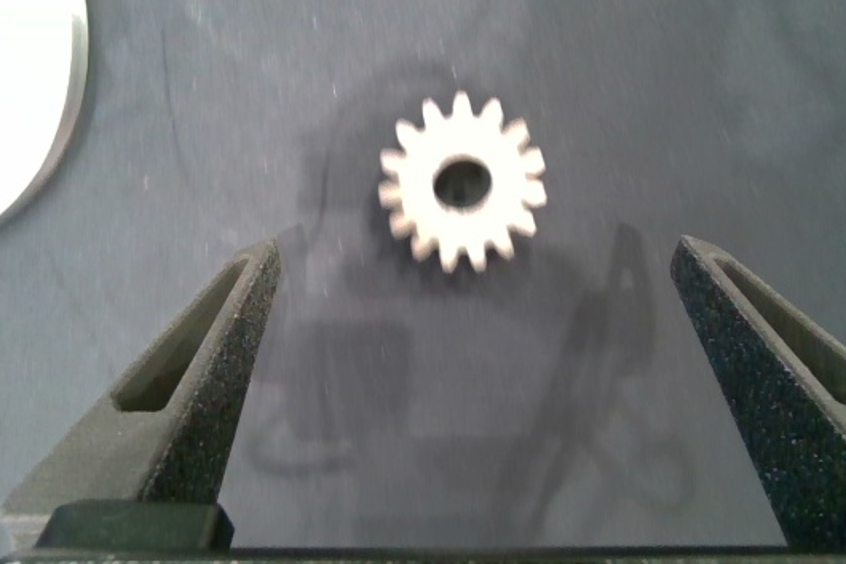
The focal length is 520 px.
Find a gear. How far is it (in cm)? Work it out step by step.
Pixel: (462, 139)
Edge pixels: (457, 93), (464, 251)
Size in the image = √((464 − 457)² + (251 − 93)²) = 158 px
Physical size ≈ 3.9 cm
Distance = focal length × physical size / size in the image = 520 × 3.9 / 158 = 12.8 cm
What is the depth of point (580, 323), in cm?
16.6
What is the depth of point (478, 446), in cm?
17.7
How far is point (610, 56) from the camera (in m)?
0.144
